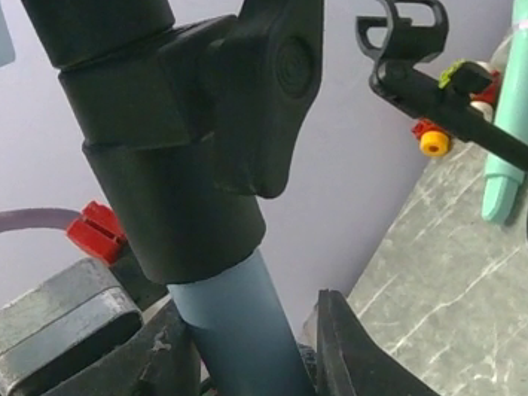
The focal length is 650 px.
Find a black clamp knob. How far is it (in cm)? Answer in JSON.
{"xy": [262, 64], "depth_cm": 9.7}
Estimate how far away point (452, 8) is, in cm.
66.3
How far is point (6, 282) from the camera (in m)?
0.698
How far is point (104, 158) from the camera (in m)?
0.110
